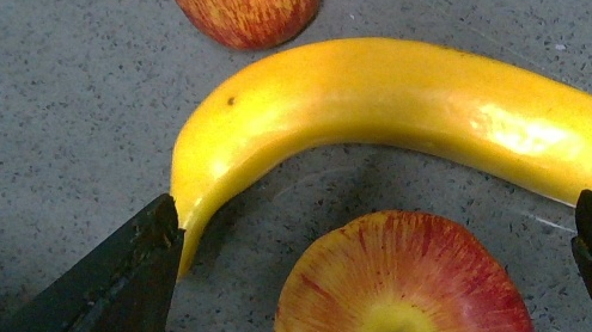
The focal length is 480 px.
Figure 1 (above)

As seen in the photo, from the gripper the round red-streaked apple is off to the right.
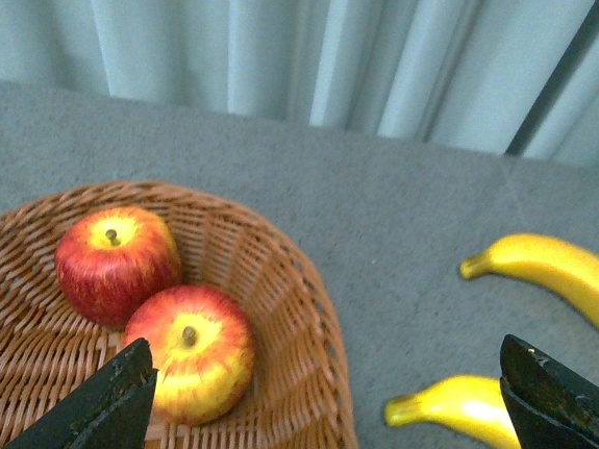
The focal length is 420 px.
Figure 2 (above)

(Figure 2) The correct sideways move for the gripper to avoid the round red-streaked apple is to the right.
